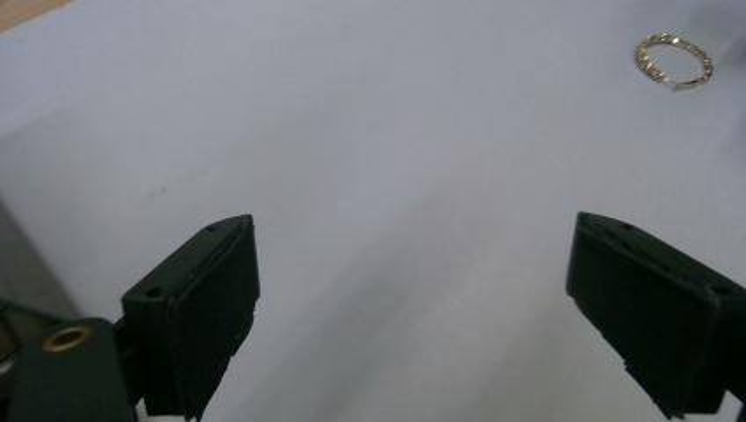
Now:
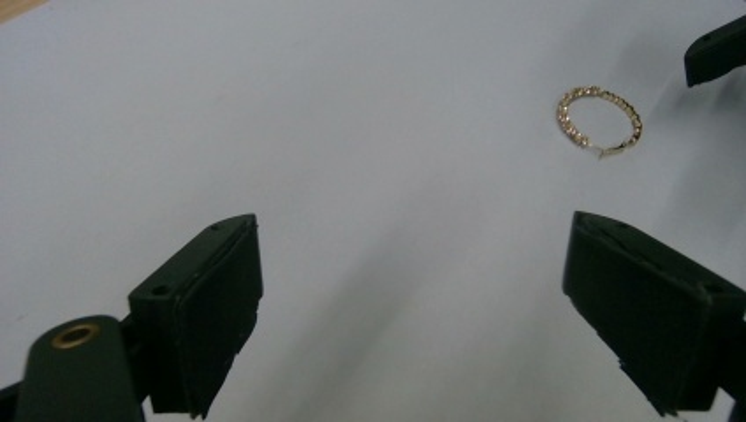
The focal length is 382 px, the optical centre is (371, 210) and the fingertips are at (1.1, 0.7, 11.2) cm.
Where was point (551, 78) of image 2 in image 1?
[629, 27]
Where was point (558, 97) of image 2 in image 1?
[637, 41]
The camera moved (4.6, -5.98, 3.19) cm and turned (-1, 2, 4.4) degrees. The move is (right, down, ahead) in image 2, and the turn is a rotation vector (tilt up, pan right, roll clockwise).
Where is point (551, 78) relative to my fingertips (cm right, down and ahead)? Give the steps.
In image 1: (629, 27)
Lens distortion: small
Corrected for the turn = (629, 27) rotated by (1, -2, -4.4) degrees = (598, 4)
Disparity in y = 4 − 78 = -74 px
Pixels from centre = 4 − 210 = -206 px
Depth = (focal length × move down − pixels from centre × move ahead) / disparity = (382 × (-5.98) − (-206) × 3.19) / (-74) = (-2284.36 − (-657.14)) / (-74) = -1627.22 / (-74) = 22.0 cm
Right of the camera = (x − centre x) × depth / focal length = (551 − 371) × 22.0 / 382 = 10.4 cm
Down from the camera = (y − centre y) × depth / focal length = (78 − 210) × 22.0 / 382 = -7.6 cm
Offset = (right, down, depth) − fingertips = (10.4, -7.6, 22.0) − (1.1, 0.7, 11.2) = (9.3, -8.3, 10.8) cm
Between the fingers? no
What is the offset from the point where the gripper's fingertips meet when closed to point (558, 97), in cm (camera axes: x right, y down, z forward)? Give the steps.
In image 1: (637, 41)
Lens distortion: small
Corrected for the turn = (637, 41) rotated by (1, -2, -4.4) degrees = (606, 18)
Disparity in y = 18 − 97 = -79 px
Pixels from centre = 18 − 210 = -192 px
Depth = (focal length × move down − pixels from centre × move ahead) / disparity = (382 × (-5.98) − (-192) × 3.19) / (-79) = (-2284.36 − (-612.48)) / (-79) = -1671.88 / (-79) = 21.2 cm
Right of the camera ≈ 10.5 cm
Down from the camera ≈ -6.3 cm
Offset = (right, down, depth) − fingertips = (10.5, -6.3, 21.2) − (1.1, 0.7, 11.2) = (9.4, -7.0, 10.0) cm
Between the fingers? no
